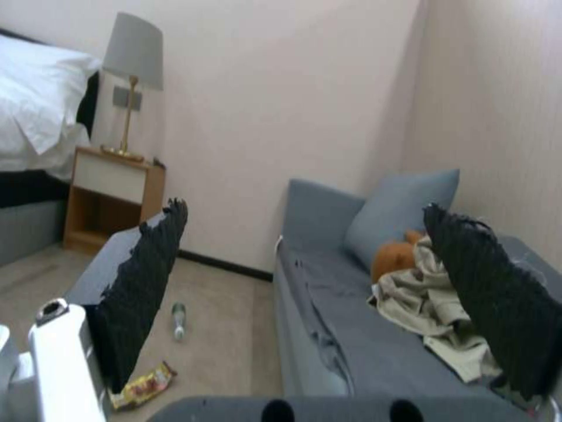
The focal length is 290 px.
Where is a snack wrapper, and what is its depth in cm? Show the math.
Position in the image: (143, 384)
Edge pixels: (137, 378), (150, 399)
Apparent span = √((150 - 137)² + (399 - 378)²) = 25 px
Actual span ≈ 7.0 cm
Depth = focal length × actual span / apparent span = 290 × 7.0 / 25 = 81.2 cm
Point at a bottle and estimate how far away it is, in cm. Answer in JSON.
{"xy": [178, 319], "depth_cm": 117.0}
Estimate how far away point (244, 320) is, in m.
1.452
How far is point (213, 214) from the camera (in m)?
1.985
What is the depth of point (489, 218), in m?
1.221
